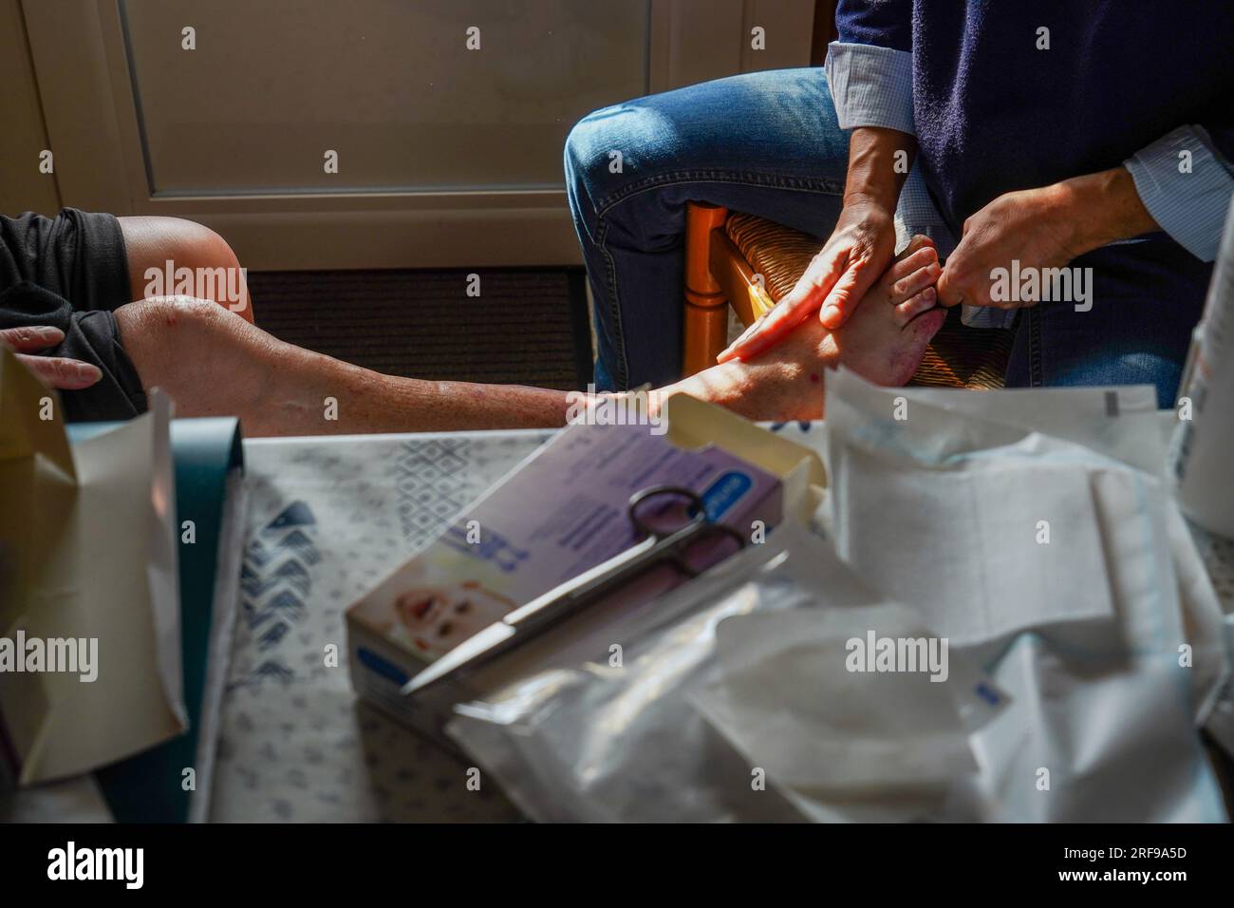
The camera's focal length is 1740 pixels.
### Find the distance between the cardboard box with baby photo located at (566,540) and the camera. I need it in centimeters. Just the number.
56.2

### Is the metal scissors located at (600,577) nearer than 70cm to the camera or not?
Yes

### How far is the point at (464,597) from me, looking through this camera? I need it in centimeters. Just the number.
54.6

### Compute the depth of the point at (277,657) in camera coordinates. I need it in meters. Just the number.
0.564

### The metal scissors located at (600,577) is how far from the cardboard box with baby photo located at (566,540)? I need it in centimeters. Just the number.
2.3

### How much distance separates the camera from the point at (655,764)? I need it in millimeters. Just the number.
509

